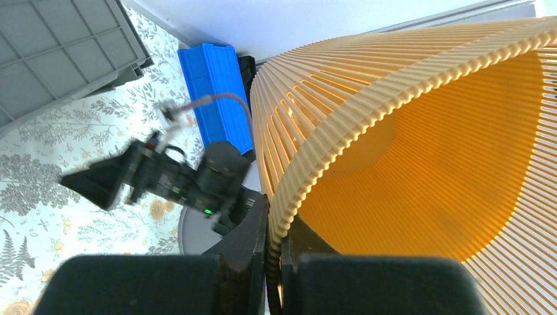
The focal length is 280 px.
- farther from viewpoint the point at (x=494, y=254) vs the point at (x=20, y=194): point at (x=20, y=194)
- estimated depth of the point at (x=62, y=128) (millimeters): 477
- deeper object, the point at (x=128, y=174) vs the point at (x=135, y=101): point at (x=135, y=101)
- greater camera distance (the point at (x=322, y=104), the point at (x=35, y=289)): point at (x=35, y=289)
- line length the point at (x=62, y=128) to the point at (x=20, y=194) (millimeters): 124
